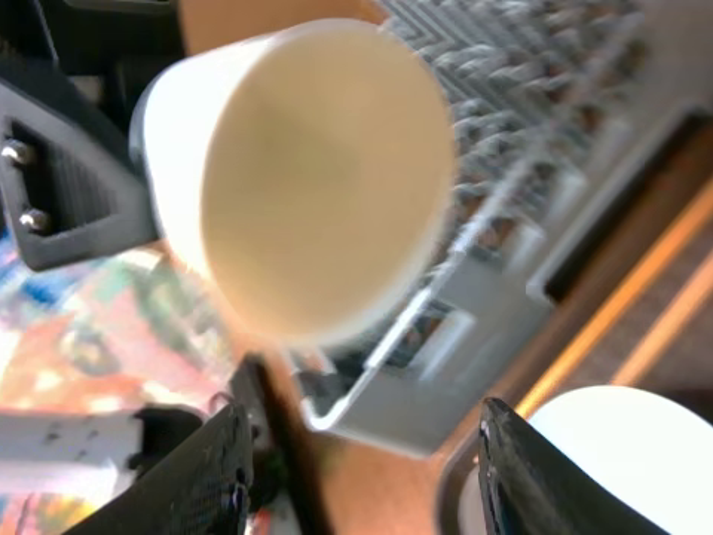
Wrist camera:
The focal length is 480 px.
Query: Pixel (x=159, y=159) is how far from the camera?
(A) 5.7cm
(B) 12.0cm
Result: B
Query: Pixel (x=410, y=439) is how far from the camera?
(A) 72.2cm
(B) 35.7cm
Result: B
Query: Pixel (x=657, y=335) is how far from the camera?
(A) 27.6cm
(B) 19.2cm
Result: A
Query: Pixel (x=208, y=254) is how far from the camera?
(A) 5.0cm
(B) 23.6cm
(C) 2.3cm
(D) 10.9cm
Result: D
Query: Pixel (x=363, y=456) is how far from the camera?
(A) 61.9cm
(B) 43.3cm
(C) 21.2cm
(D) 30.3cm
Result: B
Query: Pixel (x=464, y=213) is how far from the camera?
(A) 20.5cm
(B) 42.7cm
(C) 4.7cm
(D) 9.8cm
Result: B
